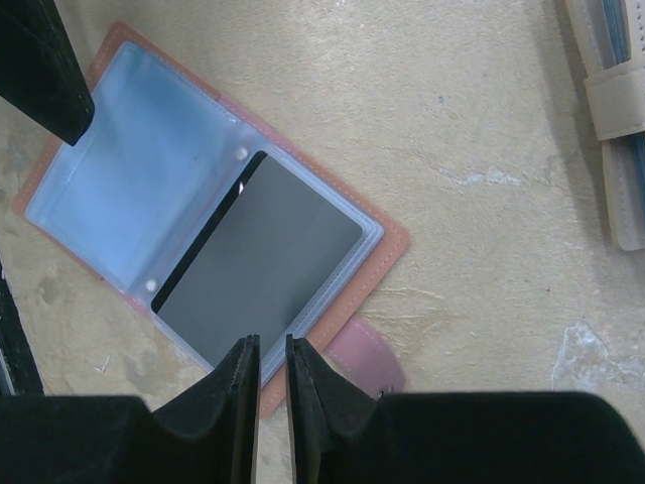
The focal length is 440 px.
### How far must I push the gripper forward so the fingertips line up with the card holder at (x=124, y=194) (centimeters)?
Looks like 7.8 cm.

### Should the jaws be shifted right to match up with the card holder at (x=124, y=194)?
nope

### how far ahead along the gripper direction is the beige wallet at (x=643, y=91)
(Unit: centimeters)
4.0 cm or so.

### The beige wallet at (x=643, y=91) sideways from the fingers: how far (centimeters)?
Roughly 11.1 cm right for the beige wallet at (x=643, y=91).

